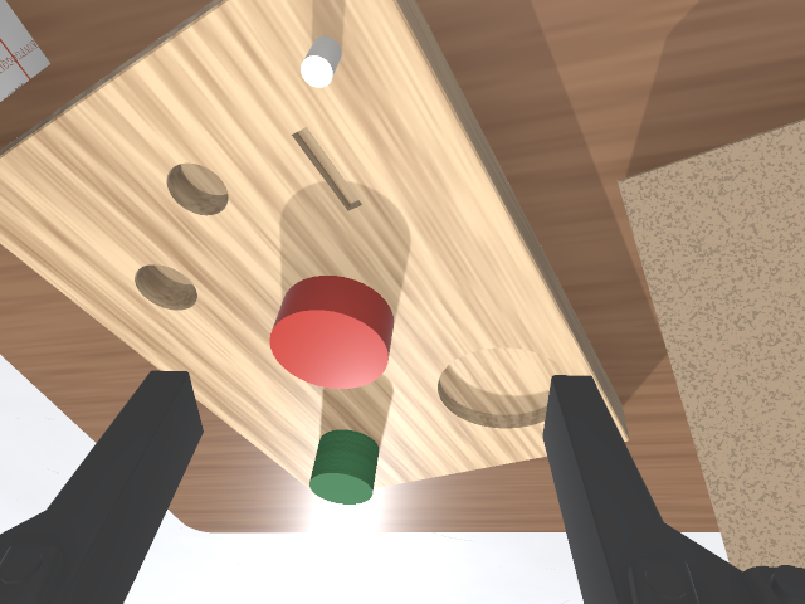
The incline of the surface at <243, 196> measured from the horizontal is 0 deg.
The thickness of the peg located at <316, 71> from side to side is 7 millimetres.
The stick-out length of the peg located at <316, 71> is 10 millimetres.
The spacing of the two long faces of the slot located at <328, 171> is 5 millimetres.
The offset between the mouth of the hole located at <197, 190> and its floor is 10 millimetres.
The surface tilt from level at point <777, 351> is 45 deg.
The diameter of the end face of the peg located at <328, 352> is 35 millimetres.
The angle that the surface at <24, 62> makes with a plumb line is 0 deg.
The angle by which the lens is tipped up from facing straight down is 45 deg.
